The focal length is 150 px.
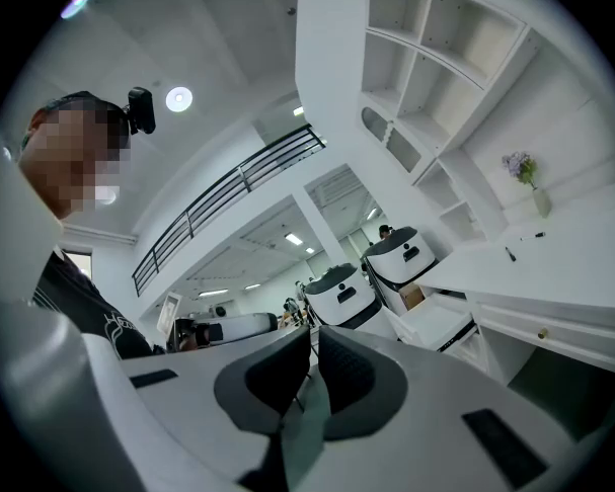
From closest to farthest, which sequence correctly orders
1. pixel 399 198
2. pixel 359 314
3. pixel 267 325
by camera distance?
1. pixel 267 325
2. pixel 359 314
3. pixel 399 198

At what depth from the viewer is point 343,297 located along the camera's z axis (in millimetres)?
1178

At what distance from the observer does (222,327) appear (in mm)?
150

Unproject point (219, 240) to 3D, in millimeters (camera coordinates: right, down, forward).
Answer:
(-1521, -104, 2438)

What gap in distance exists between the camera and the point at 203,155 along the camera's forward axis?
3073 millimetres

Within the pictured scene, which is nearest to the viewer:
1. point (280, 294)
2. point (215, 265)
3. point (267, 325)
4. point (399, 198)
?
point (267, 325)

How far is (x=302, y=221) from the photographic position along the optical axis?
3904 mm

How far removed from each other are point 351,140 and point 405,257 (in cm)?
158.0

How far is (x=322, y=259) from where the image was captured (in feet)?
16.439

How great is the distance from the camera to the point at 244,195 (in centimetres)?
265.3

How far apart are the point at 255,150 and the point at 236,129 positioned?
2.998 ft

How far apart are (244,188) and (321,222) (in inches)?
64.61

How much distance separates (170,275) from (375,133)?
4.021 meters

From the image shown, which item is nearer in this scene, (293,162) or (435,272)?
(435,272)

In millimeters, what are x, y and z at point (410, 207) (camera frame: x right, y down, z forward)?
(1060, -412, 1368)

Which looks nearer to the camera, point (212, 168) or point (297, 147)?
point (297, 147)

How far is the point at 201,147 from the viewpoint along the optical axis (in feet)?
9.391

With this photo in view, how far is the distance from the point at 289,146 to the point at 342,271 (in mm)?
2716

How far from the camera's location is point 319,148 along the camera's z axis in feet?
8.474

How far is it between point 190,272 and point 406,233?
3.658m

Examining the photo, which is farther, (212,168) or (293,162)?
(212,168)

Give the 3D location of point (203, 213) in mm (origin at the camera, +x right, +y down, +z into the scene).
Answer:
(-2149, -691, 2789)

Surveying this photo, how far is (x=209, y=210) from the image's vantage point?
9.156ft
